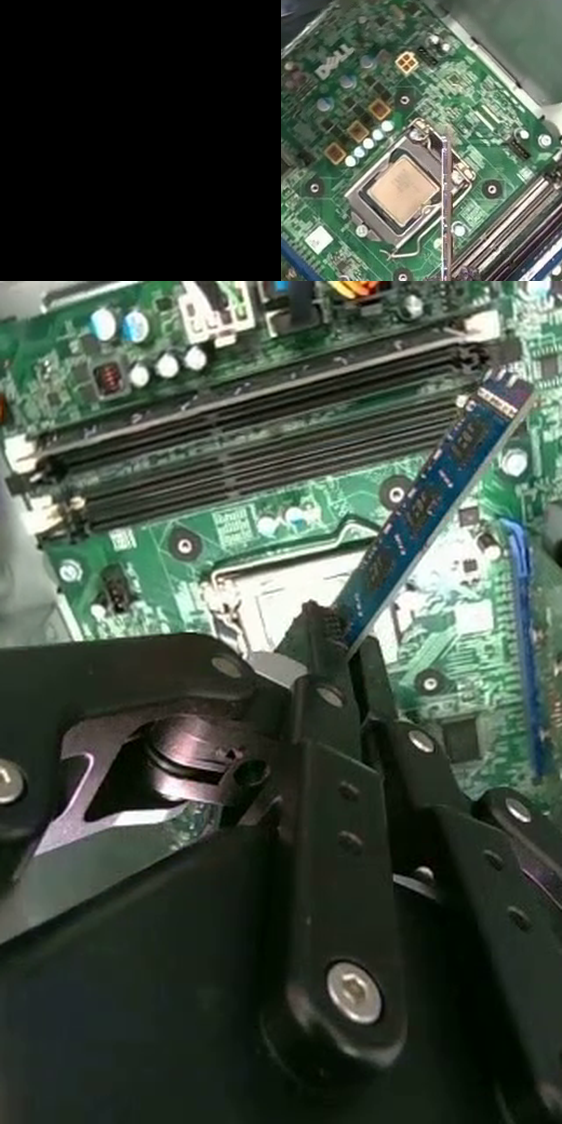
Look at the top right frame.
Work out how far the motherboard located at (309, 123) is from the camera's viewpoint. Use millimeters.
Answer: 256 mm
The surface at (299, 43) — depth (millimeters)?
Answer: 256 mm
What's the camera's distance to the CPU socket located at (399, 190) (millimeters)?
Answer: 252 mm
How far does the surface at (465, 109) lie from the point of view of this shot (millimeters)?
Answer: 259 mm
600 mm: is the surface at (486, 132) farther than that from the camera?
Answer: no
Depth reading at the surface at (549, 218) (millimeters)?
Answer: 253 mm
